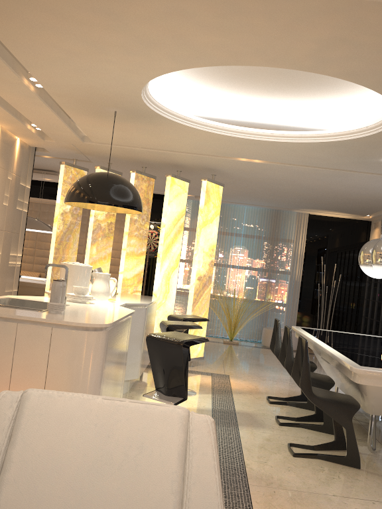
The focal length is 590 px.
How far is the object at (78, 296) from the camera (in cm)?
496.7
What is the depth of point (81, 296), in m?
4.960
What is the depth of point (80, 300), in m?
4.950
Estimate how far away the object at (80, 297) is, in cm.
496.7
